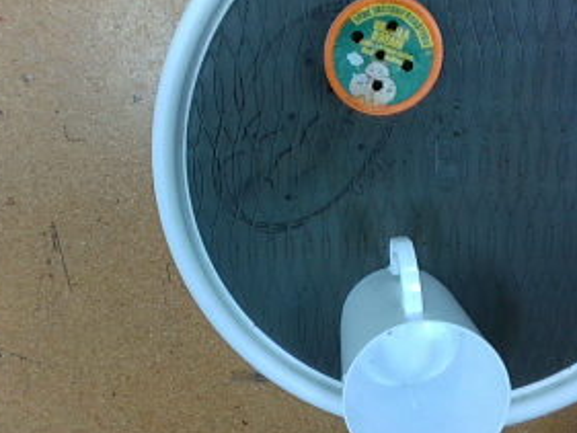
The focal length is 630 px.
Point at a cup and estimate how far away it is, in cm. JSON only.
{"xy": [426, 384], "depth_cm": 33.9}
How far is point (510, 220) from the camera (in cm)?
33.6
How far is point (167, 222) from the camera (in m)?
0.325
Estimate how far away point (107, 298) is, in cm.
54.0
